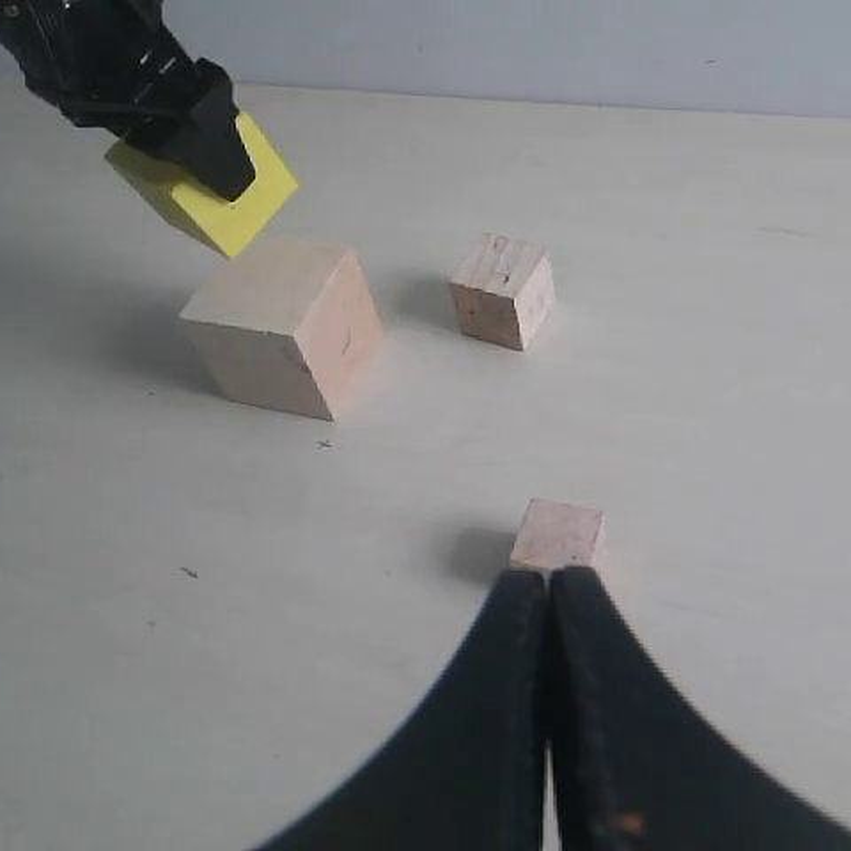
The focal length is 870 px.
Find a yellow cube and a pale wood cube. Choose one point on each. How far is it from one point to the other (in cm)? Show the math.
Yellow cube: at (226, 226), depth ≈ 45.5 cm
Pale wood cube: at (284, 327), depth ≈ 49.9 cm
Gap in the image plane ≈ 5.2 cm
Depth gap = 49.9 - 45.5 = 4.4 cm
Straight-line distance = √(gap in the image plane² + depth gap²) = √(5.2² + 4.4²) = 6.8 cm
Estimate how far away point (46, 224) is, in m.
0.730
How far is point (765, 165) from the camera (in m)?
0.666
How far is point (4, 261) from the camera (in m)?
0.704
